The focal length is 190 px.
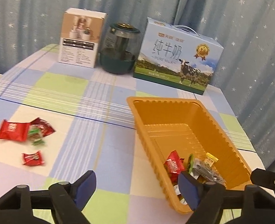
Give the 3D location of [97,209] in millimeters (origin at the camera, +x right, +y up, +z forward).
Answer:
(-66, -155, 276)

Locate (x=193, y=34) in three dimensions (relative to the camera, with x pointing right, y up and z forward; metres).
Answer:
(0.190, 0.270, 0.603)

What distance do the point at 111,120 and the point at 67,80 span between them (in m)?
0.208

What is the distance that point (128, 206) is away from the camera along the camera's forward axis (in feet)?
0.967

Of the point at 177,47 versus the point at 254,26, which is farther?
the point at 254,26

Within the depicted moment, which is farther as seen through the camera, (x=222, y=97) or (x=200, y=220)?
(x=222, y=97)

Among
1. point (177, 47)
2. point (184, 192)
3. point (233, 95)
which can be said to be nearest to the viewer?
point (184, 192)

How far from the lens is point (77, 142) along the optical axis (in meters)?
0.377

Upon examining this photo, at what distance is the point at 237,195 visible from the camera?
81 millimetres

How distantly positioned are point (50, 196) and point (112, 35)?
575mm

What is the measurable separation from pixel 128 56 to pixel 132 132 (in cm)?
30.0

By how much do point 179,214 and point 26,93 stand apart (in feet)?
1.516

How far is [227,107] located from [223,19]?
1.285ft

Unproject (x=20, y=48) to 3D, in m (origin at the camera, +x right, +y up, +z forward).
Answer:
(-0.601, 0.340, 0.819)

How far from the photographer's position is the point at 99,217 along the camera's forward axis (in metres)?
0.265

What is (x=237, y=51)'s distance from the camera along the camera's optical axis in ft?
2.541

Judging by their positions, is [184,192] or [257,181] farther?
[257,181]

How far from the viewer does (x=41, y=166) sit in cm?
30.7

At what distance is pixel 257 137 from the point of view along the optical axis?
110.9 centimetres

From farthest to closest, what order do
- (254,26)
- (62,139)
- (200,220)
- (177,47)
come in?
(254,26) > (177,47) > (62,139) > (200,220)

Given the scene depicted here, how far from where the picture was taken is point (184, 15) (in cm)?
75.4

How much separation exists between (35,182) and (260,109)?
1.212 meters

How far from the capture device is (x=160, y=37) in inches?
23.02
